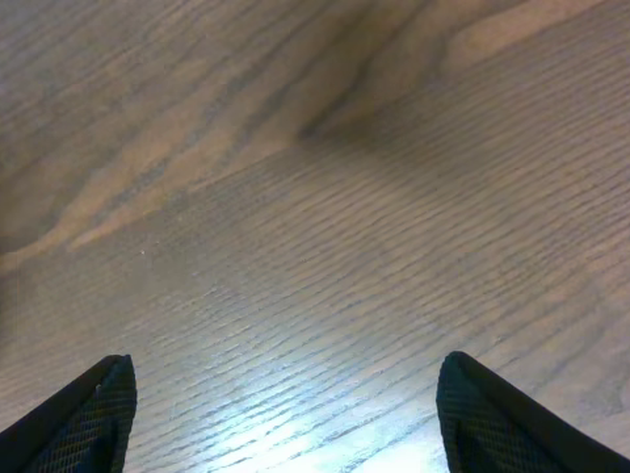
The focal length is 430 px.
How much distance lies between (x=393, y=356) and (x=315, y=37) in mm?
167

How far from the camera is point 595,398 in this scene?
0.680 feet

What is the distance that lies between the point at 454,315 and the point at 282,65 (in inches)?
6.07

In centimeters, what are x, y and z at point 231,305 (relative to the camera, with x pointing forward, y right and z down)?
(22.2, -4.4, 3.6)

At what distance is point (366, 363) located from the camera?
0.216 m

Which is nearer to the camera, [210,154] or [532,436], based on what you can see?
[532,436]

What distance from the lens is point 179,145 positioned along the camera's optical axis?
22.5 centimetres

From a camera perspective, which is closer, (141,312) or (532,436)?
(532,436)

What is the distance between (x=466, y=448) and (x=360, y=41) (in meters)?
0.197

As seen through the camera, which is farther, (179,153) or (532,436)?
(179,153)

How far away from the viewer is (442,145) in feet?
0.703

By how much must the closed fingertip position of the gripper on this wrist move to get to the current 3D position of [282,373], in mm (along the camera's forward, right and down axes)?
(125, -10, 36)

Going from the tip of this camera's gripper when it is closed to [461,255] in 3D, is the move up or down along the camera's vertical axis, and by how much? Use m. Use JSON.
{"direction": "up", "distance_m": 0.025}

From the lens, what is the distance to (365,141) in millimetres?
217

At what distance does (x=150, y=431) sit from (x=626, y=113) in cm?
28.7

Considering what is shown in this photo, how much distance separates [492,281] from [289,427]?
12.5 centimetres

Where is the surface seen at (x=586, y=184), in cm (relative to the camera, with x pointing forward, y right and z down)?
(20.9, 12.8, -2.5)

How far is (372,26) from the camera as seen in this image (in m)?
0.218

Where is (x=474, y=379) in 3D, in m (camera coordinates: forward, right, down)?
(0.080, 0.029, 0.026)

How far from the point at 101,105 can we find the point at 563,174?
242mm

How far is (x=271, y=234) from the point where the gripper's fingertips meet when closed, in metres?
0.132

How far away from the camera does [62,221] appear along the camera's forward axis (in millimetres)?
231

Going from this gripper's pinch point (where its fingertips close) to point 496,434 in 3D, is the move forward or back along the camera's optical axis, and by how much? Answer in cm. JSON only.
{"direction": "back", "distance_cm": 2.7}

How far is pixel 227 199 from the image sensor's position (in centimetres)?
22.3

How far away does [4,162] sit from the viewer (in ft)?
0.769
